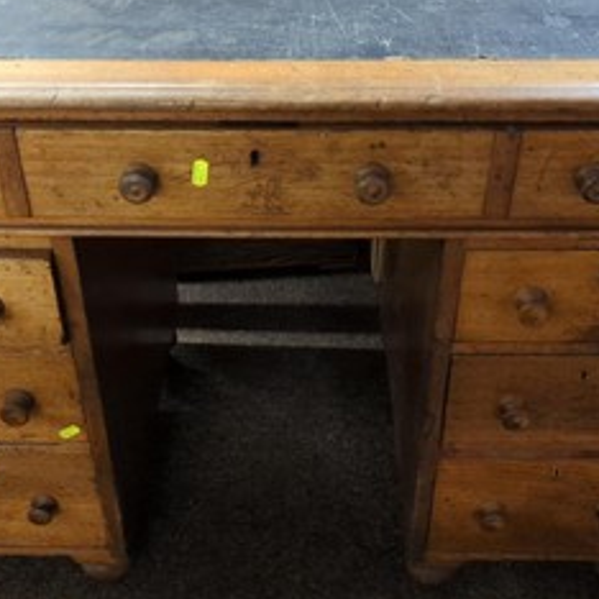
What's the z-distance of the drawer front at x=254, y=175 from the camera? (in mm) The camera sees the drawer front at x=254, y=175 at a depth of 1063 millimetres.
how long is the drawer front at x=254, y=175 actually, not in the image
(in mm) The longest measurement of the drawer front at x=254, y=175 is around 416 millimetres.
